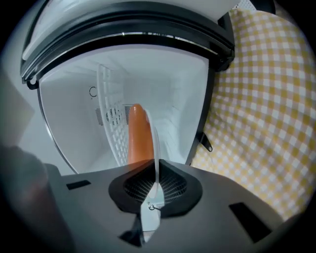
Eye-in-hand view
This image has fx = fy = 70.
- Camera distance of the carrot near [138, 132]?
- 0.115 metres
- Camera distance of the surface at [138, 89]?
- 0.284 metres
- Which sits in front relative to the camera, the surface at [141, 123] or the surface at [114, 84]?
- The surface at [141, 123]
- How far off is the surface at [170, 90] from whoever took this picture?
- 0.281 metres
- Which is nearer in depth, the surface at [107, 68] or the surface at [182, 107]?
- The surface at [107, 68]
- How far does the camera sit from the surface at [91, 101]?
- 0.260 metres
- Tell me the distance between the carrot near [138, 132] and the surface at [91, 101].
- 0.326 metres
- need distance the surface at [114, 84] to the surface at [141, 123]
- 0.170 metres
